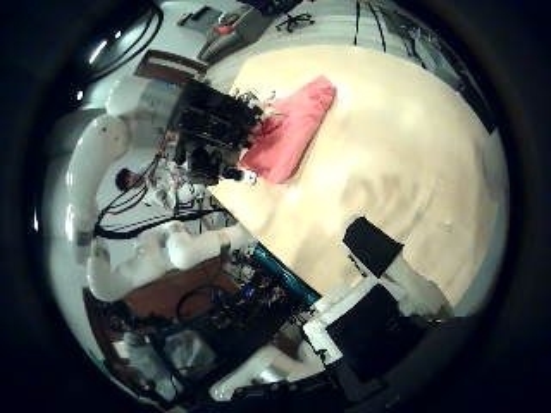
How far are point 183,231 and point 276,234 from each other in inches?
11.67

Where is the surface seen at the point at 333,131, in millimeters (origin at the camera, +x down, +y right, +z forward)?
(-179, 156, 281)

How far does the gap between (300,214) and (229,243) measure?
0.882ft

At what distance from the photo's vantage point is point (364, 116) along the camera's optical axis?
0.750 feet

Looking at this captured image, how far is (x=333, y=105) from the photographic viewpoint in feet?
0.884

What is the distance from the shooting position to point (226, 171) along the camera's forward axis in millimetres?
240

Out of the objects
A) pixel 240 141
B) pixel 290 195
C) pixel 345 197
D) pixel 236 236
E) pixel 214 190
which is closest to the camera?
pixel 240 141

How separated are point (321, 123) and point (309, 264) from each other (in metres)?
0.390

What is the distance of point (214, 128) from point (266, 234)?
0.349m

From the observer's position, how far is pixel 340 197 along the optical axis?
0.942 ft

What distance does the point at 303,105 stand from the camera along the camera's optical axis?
282mm

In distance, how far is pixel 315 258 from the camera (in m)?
0.329

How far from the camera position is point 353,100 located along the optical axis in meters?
0.235

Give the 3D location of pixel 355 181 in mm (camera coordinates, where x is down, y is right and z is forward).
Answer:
(-49, 193, 262)

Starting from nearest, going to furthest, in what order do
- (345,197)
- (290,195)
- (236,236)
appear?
(345,197) → (290,195) → (236,236)

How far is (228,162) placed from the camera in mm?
254

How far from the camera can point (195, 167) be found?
0.694 feet

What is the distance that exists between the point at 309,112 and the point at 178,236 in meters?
0.495

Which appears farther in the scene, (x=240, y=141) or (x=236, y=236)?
(x=236, y=236)

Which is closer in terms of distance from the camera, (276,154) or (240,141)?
(240,141)

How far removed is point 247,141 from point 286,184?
184 millimetres

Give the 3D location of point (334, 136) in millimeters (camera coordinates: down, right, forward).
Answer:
(-165, 159, 281)
